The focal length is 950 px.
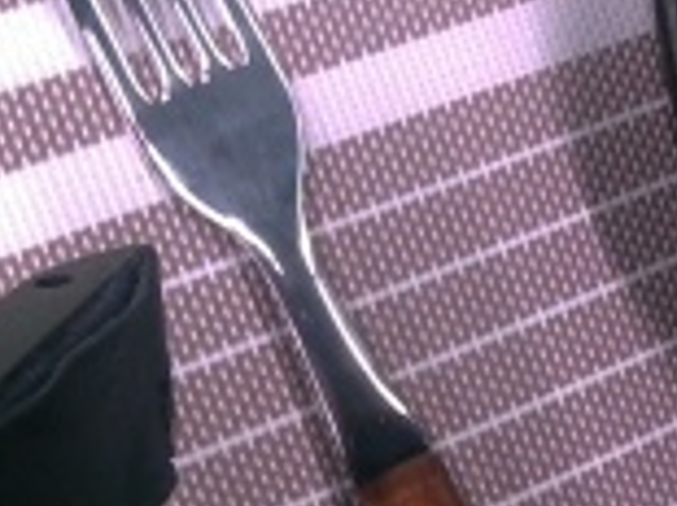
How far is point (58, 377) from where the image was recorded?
74 mm

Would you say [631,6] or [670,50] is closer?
[670,50]

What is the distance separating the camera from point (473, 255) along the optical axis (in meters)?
0.15

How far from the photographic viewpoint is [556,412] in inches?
6.00

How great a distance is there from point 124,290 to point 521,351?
0.08 meters

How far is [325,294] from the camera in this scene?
148mm

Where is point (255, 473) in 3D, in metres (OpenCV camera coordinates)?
(-0.012, 0.034, 0.150)

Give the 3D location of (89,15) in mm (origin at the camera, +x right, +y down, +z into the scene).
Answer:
(-36, -36, 149)

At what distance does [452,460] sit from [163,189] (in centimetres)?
6.1

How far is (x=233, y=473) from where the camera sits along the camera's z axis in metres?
0.15

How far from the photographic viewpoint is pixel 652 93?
0.506ft

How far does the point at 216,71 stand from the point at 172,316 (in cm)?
3.8

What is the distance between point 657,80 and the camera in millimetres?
154

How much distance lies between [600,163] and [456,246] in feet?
0.09

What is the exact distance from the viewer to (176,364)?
0.15m

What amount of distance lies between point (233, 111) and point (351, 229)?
2.5 cm

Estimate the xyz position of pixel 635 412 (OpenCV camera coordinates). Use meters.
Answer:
(0.049, 0.027, 0.153)

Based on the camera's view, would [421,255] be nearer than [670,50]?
No

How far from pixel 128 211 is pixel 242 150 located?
1.9 cm

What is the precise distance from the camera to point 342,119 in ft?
0.50
